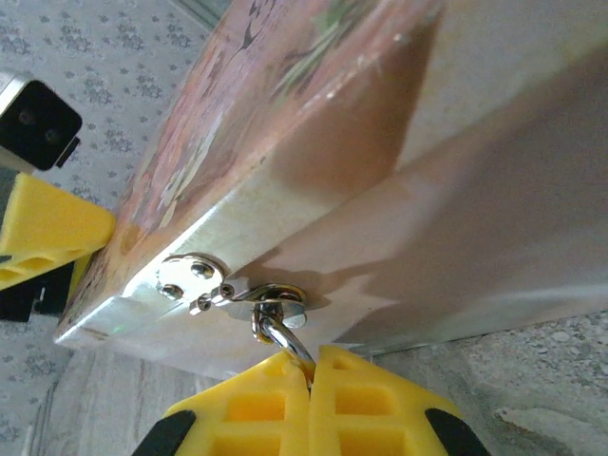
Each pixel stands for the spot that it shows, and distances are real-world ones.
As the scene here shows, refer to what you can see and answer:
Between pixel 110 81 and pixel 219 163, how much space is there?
71.3 cm

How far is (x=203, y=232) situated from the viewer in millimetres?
69

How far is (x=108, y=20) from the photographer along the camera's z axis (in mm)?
641

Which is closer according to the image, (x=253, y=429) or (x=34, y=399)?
(x=253, y=429)

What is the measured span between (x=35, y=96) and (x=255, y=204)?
20.7 centimetres

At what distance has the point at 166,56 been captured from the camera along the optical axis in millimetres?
695

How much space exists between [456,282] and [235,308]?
5.4 centimetres

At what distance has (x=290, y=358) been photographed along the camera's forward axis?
84 mm

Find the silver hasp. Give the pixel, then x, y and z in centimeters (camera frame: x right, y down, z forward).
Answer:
(190, 275), at (-2.5, 1.0, 8.0)

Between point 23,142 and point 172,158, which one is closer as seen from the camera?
point 172,158

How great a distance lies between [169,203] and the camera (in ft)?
0.30

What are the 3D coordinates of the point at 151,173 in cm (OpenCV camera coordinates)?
(-6.1, -2.2, 14.8)

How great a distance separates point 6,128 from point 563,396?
0.848 ft

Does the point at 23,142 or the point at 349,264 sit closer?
the point at 349,264

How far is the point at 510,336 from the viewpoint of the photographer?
0.321 feet

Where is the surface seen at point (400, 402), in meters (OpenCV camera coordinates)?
(0.017, 0.031, 0.065)

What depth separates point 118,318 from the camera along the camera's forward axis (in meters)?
0.11

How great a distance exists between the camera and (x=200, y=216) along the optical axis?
2.62 inches
